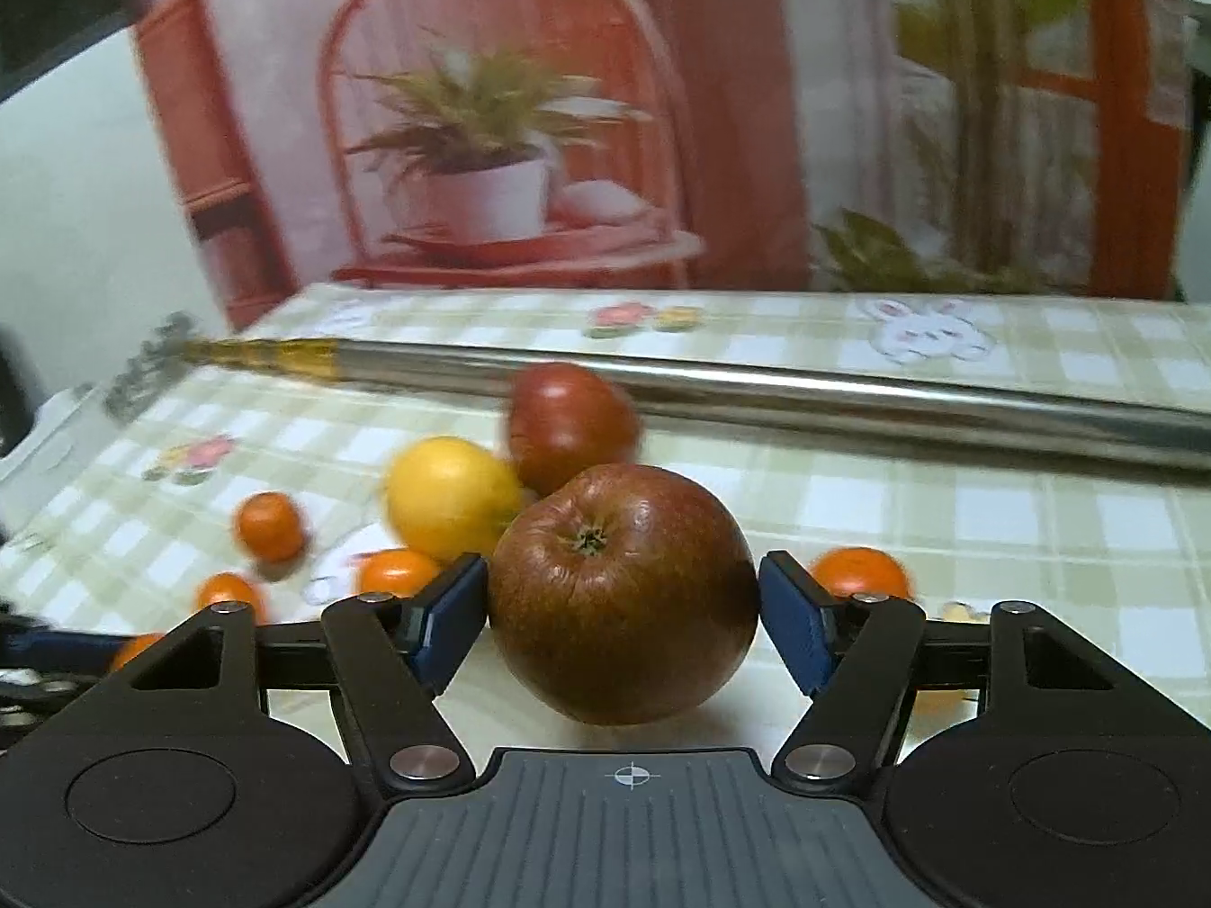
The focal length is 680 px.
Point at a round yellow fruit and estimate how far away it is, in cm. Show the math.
Position in the image: (453, 495)
Edge pixels: (417, 551), (481, 447)
Span in pixels = sqrt((481 - 417)**2 + (551 - 447)**2) = 122 px
Real span ~ 4.9 cm
Depth = focal length * real span / span in pixels = 680 * 4.9 / 122 = 27.3 cm
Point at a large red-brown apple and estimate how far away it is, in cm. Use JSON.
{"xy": [622, 585], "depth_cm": 12.2}
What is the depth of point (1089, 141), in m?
0.465
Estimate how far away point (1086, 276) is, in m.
0.529
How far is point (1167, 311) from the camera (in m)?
0.343
